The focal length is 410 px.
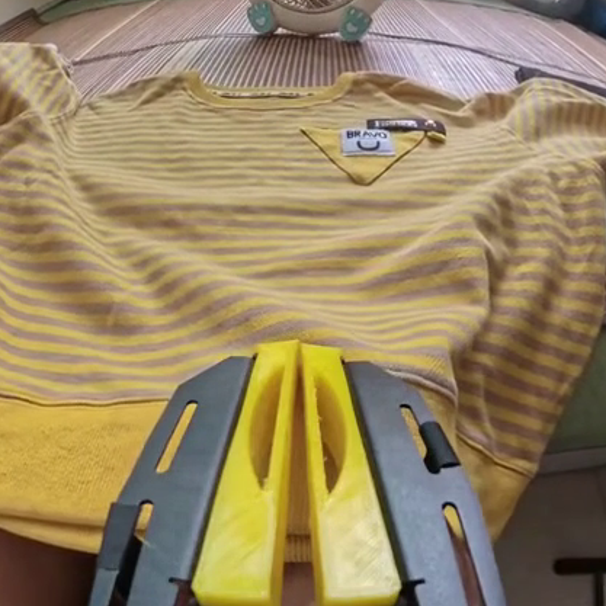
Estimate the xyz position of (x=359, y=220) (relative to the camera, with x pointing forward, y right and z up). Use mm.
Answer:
(395, 55, 82)

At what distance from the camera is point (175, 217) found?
1.302 ft

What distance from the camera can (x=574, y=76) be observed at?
2.587 feet

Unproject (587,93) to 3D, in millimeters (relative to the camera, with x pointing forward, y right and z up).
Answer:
(487, 421, 331)

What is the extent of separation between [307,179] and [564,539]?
878mm

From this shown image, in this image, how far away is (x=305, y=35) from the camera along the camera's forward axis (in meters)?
0.849

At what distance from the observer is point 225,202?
0.407 metres

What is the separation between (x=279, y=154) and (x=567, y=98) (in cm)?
42.3

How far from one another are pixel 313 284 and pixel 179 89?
0.453 m

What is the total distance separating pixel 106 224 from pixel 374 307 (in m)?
0.280

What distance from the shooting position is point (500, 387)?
30.6 centimetres

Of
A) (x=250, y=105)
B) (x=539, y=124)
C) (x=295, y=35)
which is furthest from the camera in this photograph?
(x=295, y=35)

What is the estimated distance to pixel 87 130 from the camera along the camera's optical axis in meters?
0.522

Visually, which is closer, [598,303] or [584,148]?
[598,303]

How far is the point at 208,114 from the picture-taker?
1.778 ft

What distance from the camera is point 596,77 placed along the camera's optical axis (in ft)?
2.684

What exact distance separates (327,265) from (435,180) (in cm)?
17.3

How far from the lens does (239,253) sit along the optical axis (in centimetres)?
37.0

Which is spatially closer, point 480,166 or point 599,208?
point 599,208

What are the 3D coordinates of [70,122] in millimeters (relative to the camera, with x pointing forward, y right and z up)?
(521, -339, 273)

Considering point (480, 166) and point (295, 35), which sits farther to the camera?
point (295, 35)

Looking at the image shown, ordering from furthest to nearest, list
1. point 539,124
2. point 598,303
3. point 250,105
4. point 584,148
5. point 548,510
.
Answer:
point 548,510 > point 250,105 > point 539,124 > point 584,148 > point 598,303

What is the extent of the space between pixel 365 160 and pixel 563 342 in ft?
0.966
